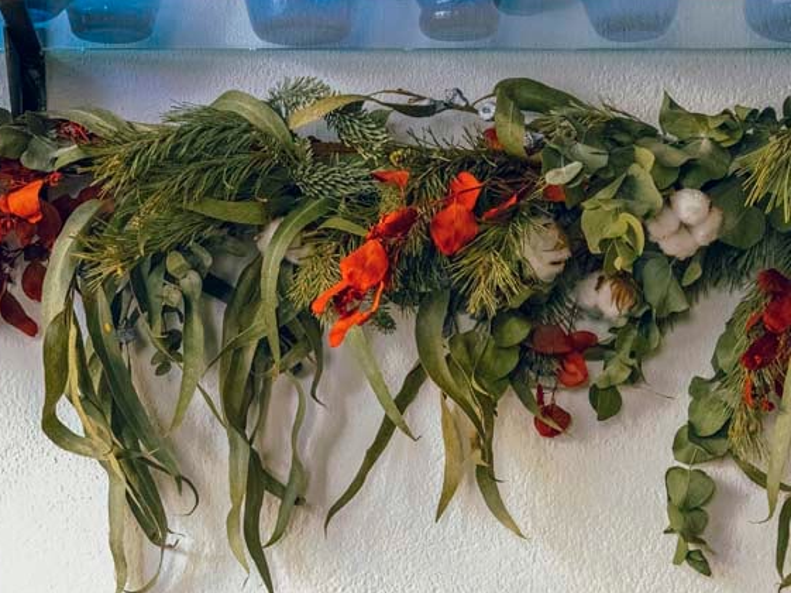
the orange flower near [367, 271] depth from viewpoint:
1.55 m
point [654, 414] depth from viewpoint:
1.68 m
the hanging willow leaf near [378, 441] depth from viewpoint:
1.64 m
